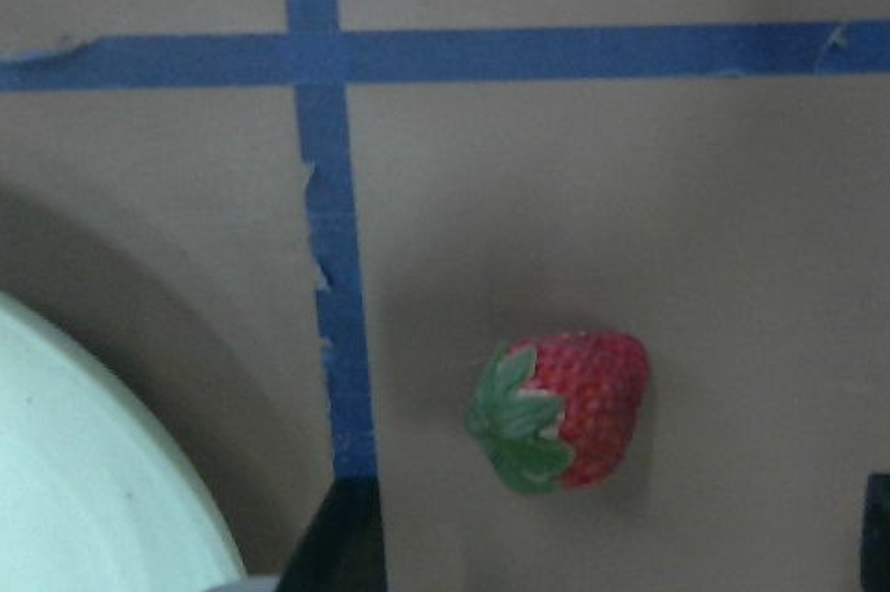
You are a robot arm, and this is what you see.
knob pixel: Not visible
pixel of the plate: (65, 489)
